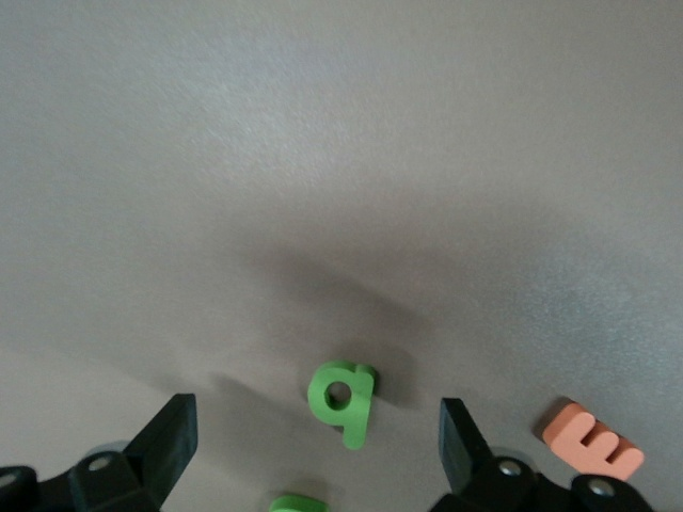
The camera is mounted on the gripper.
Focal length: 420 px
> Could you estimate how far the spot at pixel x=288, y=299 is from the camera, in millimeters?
160 millimeters
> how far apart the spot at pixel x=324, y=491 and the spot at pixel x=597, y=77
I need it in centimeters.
19 centimeters
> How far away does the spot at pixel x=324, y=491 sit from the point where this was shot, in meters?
0.17 meters
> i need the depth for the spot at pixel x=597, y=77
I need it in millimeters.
141 millimeters
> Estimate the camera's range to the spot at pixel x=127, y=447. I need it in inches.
5 inches
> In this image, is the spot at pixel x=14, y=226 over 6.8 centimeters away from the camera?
yes
